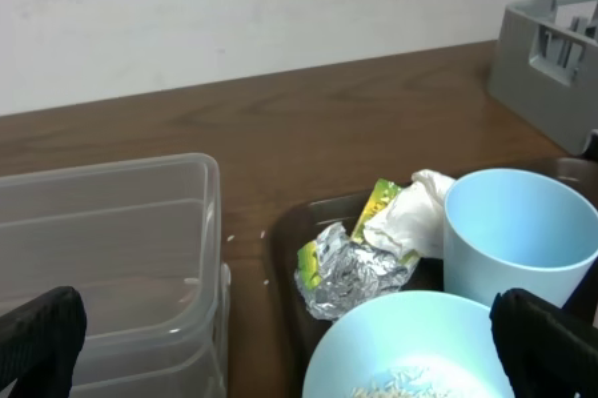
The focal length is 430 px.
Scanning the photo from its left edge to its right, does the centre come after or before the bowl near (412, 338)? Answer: Before.
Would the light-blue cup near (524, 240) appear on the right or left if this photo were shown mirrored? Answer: Left.
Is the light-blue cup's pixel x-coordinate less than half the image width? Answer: No.
